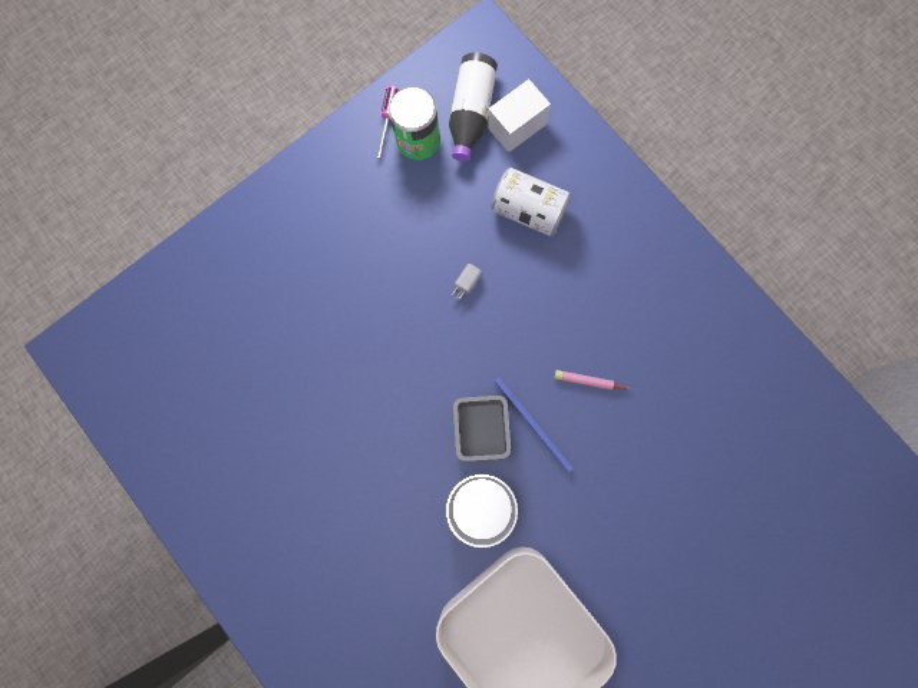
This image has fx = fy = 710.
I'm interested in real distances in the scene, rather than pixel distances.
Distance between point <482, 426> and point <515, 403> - 62 mm
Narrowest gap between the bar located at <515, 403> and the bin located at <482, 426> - 11 mm
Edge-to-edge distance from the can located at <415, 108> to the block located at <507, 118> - 82 mm
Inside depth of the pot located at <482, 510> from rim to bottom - 46 mm
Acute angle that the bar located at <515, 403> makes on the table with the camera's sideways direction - 52°
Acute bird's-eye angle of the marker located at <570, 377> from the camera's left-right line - 11°
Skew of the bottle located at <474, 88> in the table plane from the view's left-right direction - 79°
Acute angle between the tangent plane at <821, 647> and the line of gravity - 90°
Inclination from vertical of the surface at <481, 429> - 90°
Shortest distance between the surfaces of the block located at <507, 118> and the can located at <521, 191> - 47 mm
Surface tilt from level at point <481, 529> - 0°
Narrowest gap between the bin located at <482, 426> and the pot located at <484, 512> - 21 mm
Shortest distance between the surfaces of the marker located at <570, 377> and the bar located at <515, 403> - 67 mm
